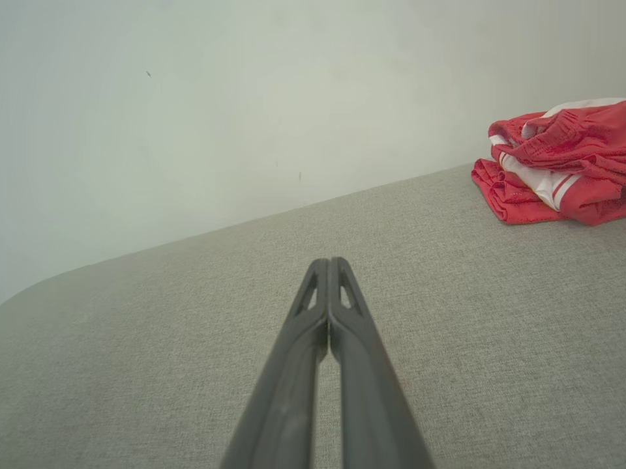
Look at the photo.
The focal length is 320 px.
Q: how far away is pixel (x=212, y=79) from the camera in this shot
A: around 22.8 inches
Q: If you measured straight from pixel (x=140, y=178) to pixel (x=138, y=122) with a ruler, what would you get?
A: around 4.4 inches
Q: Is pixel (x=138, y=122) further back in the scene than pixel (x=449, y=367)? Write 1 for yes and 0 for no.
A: 1
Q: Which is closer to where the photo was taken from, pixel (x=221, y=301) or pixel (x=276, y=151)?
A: pixel (x=221, y=301)
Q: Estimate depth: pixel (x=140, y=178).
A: around 26.9 inches
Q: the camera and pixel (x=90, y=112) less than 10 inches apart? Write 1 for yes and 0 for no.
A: 0
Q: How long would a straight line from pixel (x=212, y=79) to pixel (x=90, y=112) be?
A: around 9.8 inches
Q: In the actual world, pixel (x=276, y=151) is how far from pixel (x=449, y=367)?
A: around 20.7 inches
